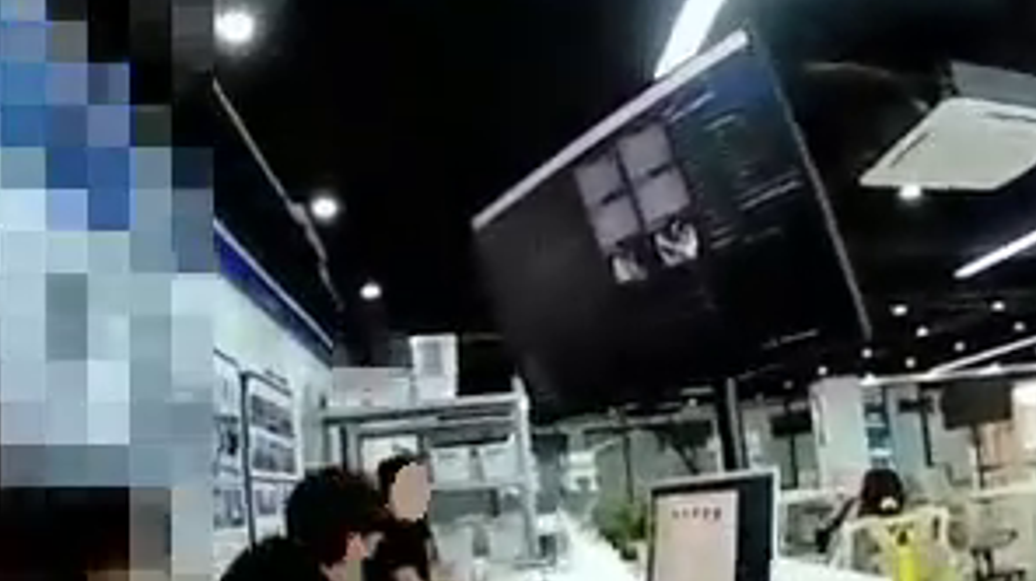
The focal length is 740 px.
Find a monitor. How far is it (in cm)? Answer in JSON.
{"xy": [670, 253], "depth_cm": 86.5}
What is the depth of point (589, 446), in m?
5.016
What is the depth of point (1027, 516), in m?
4.122
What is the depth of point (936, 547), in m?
2.570
